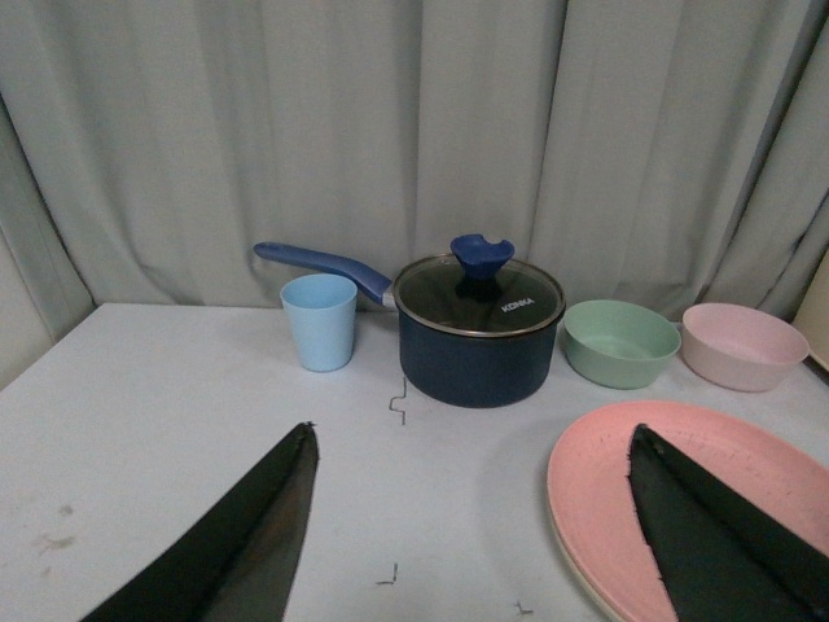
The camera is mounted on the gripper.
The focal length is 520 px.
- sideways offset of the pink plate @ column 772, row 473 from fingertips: right 28 cm
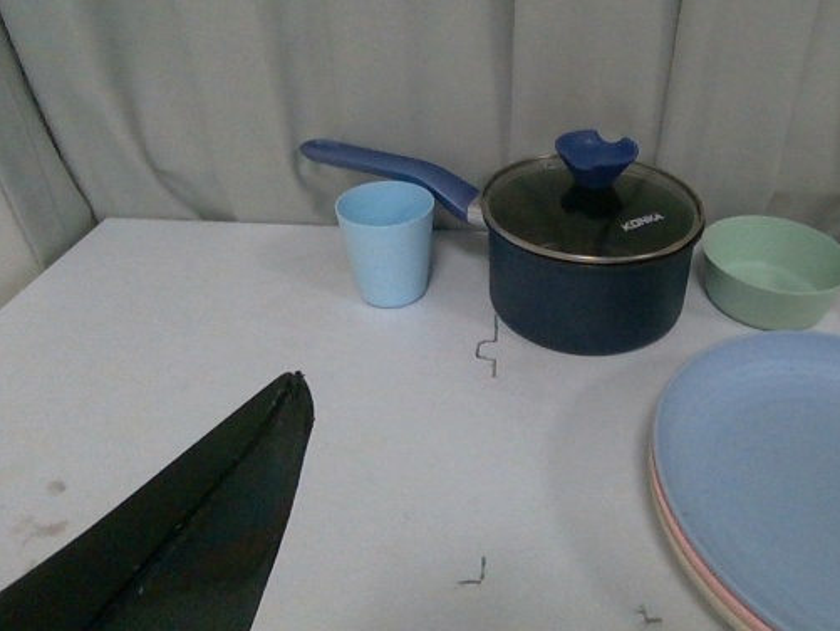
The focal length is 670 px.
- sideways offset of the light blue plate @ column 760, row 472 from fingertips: right 14 cm
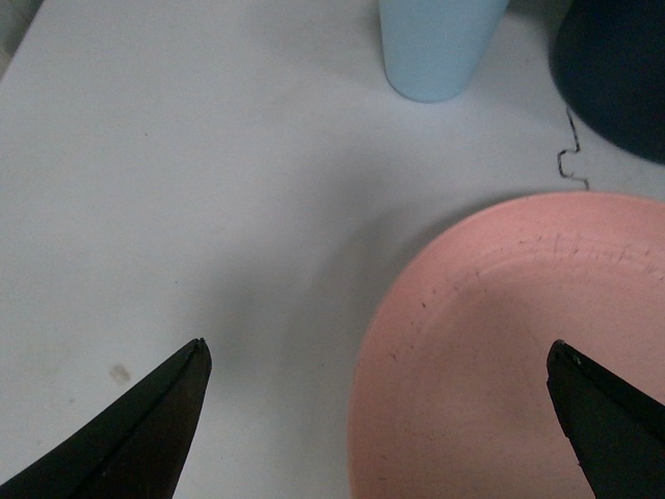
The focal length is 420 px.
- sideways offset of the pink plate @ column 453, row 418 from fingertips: right 5 cm
